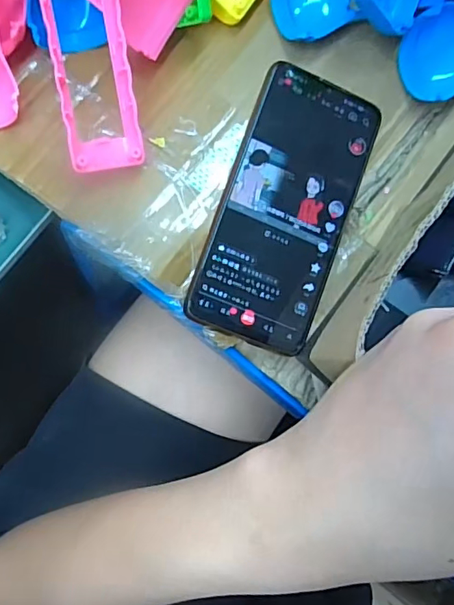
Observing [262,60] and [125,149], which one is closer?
[125,149]

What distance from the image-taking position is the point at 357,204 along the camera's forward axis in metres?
0.336

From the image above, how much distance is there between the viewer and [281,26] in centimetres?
33.7

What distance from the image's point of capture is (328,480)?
0.168 meters

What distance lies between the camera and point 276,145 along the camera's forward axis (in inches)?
12.29

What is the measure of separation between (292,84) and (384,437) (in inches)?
9.25

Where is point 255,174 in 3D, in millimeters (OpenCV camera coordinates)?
(16, -75, 307)

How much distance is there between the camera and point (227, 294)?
0.978 feet

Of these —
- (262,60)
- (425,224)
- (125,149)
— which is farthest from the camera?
(262,60)

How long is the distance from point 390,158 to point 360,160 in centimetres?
2.9

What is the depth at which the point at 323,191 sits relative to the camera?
0.317 metres

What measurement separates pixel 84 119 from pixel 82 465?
0.776 ft

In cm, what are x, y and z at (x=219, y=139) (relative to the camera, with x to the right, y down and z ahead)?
(-0.5, -10.1, 32.1)

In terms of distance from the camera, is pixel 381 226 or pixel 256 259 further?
pixel 381 226

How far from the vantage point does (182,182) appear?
1.019 feet

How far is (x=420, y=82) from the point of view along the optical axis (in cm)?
33.9

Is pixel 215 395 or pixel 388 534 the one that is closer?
pixel 388 534

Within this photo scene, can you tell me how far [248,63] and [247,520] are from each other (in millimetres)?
278

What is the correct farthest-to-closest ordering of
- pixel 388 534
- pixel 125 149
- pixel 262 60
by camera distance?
1. pixel 262 60
2. pixel 125 149
3. pixel 388 534

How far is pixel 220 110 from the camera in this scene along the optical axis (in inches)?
12.83

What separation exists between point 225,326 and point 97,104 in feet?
0.536

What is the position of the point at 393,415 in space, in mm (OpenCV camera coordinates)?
(51, 35, 157)

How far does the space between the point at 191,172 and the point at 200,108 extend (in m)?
0.044
